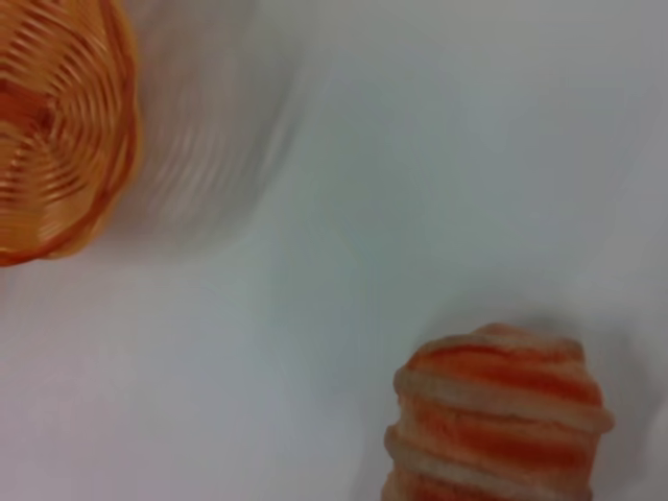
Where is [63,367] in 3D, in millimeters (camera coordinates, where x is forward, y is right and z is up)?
(250, -109, -45)

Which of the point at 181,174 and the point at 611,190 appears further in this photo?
the point at 181,174

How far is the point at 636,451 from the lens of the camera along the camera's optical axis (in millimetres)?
200

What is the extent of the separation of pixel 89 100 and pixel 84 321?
8.5cm

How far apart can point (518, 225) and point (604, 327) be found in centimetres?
4.2

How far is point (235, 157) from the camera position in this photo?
24.1 cm

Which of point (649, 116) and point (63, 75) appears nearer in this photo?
point (649, 116)

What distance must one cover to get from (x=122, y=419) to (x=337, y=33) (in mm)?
166

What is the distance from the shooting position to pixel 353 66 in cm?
23.2

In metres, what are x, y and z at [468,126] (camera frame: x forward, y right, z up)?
(0.220, 0.044, 0.043)

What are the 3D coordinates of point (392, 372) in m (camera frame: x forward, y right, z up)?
(0.219, 0.018, -0.042)

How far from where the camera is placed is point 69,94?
0.240 m

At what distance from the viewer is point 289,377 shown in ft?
0.749

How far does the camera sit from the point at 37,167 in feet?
0.789

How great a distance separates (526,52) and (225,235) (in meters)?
0.125

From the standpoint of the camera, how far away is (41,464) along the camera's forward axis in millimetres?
249

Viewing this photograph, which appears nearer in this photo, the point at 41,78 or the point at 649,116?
the point at 649,116

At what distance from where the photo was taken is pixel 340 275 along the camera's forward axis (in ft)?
0.747

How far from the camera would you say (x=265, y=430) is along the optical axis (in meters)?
0.229

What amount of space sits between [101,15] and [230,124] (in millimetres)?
60

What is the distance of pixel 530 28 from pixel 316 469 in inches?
6.66
